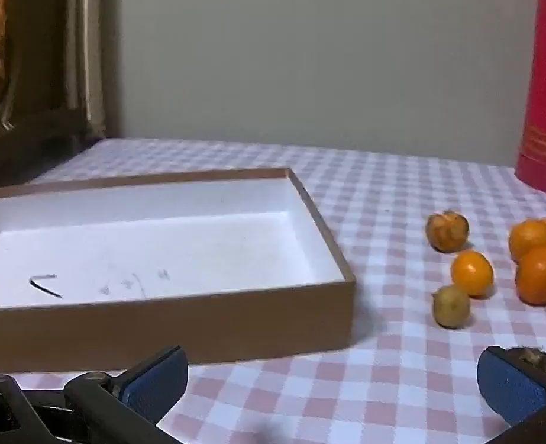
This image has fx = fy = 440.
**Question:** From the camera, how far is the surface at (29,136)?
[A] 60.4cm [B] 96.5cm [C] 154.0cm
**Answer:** A

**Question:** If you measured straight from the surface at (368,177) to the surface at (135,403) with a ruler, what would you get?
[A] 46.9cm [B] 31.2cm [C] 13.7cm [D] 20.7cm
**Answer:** A

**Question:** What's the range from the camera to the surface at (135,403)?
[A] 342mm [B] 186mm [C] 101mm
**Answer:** C

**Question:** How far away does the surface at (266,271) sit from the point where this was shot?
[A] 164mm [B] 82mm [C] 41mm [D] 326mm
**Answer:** D

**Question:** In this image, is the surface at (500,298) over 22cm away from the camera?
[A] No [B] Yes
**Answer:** B

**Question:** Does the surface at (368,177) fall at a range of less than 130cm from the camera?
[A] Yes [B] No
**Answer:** A

